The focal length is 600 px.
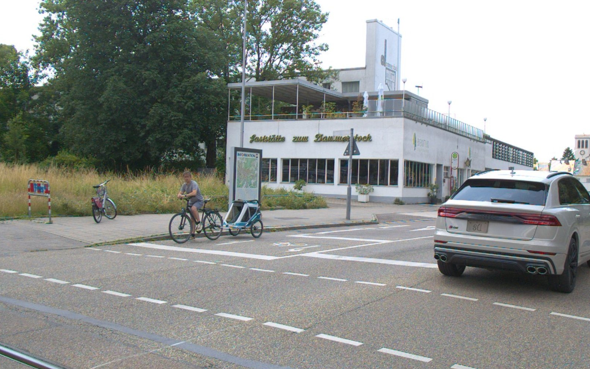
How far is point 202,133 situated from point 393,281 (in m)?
36.9

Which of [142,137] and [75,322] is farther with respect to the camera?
[142,137]

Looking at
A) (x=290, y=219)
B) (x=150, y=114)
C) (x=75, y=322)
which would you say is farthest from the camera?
(x=150, y=114)

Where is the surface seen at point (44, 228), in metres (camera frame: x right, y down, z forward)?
(-6.45, 1.09, 15.57)

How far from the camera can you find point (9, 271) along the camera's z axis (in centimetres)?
962

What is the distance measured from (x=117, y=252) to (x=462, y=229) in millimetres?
7430

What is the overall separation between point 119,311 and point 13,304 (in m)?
1.37

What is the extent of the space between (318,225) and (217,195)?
652 centimetres

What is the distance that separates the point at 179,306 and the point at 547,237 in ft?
15.8

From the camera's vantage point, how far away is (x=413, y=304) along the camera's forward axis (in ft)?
24.2

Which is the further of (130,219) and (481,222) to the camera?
(130,219)

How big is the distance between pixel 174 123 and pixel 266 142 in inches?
250

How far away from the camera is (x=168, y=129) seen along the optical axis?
134 feet

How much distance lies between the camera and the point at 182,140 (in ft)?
132

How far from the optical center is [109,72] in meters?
41.9

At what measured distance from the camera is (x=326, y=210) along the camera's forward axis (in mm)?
27394

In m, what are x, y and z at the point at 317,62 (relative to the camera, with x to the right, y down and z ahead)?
(2.20, -11.35, 58.24)

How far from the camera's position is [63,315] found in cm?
658

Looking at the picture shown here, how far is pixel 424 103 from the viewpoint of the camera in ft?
150

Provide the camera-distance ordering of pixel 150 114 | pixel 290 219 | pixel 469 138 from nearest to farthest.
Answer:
pixel 290 219, pixel 150 114, pixel 469 138

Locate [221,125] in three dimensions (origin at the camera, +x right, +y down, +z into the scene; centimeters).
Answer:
(-512, -394, 4187)

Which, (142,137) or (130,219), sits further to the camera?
(142,137)

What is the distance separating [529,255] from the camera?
7.81 meters
